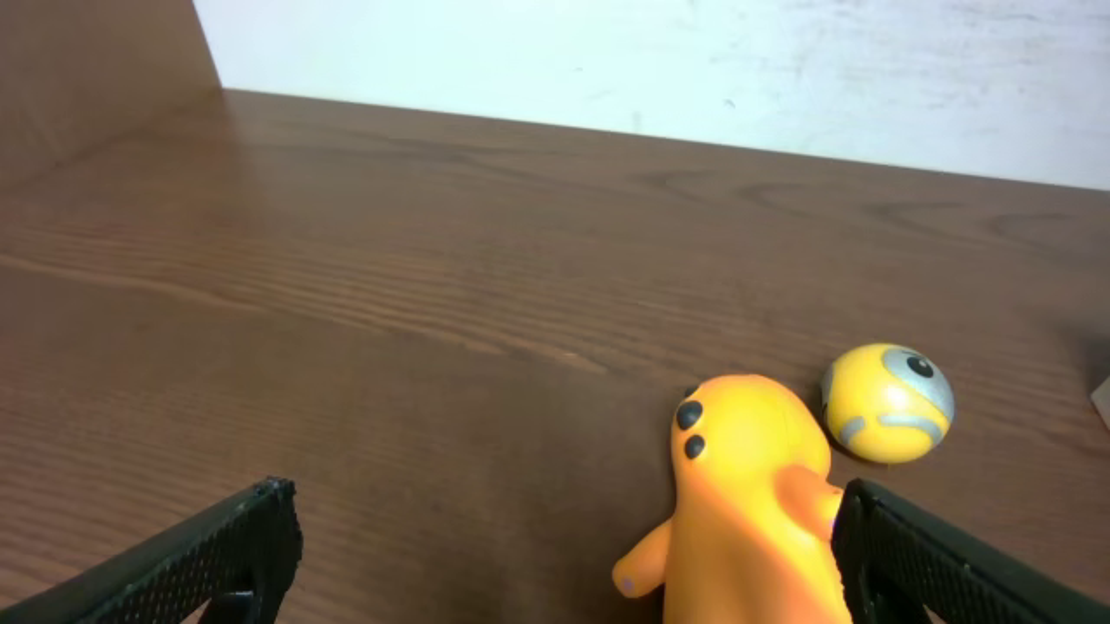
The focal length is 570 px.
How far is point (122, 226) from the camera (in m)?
0.433
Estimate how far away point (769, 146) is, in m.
0.572
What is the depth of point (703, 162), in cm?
55.0
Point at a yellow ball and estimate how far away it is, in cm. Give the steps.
Pixel: (890, 404)
Edges: (888, 344), (888, 463)
Span in the image = 463 - 344 = 119 px
True span ≈ 5.7 cm
Distance from the camera = focal length × true span / span in the image = 570 × 5.7 / 119 = 27.3 cm
